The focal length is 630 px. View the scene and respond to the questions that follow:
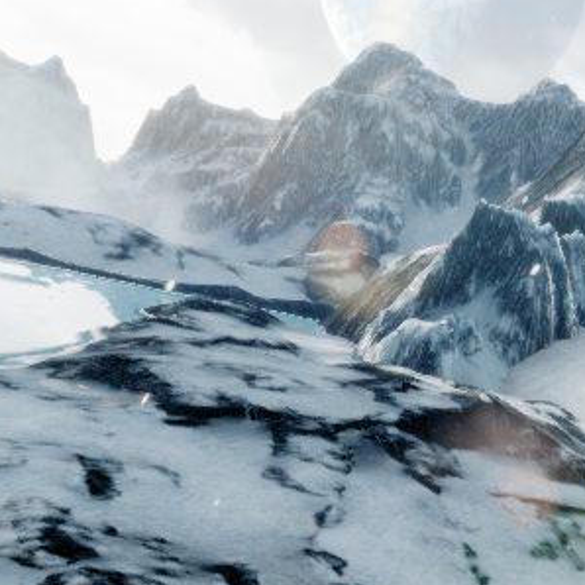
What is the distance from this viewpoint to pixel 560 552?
26.5 feet

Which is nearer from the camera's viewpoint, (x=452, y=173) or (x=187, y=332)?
(x=187, y=332)

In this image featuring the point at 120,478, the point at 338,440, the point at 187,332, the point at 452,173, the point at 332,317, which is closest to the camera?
the point at 120,478

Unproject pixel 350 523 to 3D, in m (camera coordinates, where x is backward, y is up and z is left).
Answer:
(-7.72, -2.92, -0.73)

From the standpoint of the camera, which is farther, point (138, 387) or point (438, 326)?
point (438, 326)

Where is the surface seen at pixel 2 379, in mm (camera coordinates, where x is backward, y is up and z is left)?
(-11852, -1556, 4782)

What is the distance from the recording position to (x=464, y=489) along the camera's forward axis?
9.55 meters

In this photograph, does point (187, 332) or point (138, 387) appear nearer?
point (138, 387)

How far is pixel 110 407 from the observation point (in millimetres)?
10885

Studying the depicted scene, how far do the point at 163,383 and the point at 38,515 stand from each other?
5.83 metres

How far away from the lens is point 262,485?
8.61m

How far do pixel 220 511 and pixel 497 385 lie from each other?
15370 mm

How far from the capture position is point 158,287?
1372 inches

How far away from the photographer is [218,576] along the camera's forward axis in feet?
18.6

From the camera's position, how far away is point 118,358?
13525mm

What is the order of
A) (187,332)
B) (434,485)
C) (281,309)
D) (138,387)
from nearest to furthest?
(434,485)
(138,387)
(187,332)
(281,309)

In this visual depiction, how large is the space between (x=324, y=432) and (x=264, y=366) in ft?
16.9

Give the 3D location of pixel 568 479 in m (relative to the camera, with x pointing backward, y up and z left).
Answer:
(-10.77, -3.50, -5.14)

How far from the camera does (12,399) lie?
34.7 feet

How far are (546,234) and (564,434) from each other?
585 inches

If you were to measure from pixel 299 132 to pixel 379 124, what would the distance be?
9.17 meters

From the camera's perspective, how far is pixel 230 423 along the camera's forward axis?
425 inches

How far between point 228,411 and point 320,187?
5964 centimetres
